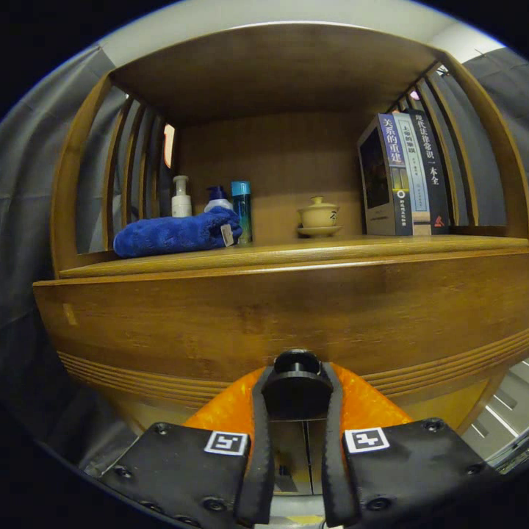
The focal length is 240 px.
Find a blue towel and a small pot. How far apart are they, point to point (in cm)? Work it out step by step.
Blue towel: pixel (169, 234), depth ≈ 30.9 cm
Small pot: pixel (319, 215), depth ≈ 45.8 cm
Offset in the image plane ≈ 23.6 cm
Depth offset = 45.8 - 30.9 = 14.9 cm
Distance = sqrt(offset in the image plane^2 + depth offset^2) = sqrt(23.6^2 + 14.9^2) = 27.9 cm
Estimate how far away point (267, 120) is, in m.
0.501
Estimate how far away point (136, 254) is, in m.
0.313
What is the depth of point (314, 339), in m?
0.155
